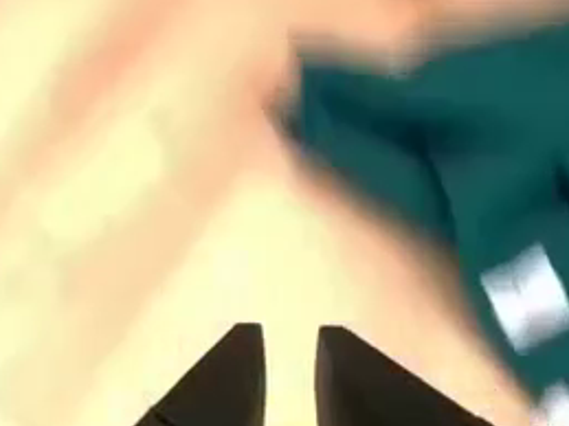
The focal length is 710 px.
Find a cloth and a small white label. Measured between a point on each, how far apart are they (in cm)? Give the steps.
Cloth: at (517, 146), depth ≈ 40.2 cm
Small white label: at (523, 286), depth ≈ 38.7 cm
Gap across the image ≈ 7.9 cm
Depth gap = 40.2 - 38.7 = 1.5 cm
Distance = √(gap across the image² + depth gap²) = √(7.9² + 1.5²) = 8.0 cm
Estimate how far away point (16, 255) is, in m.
0.38
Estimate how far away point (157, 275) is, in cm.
38.0
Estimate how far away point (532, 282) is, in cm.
38.8
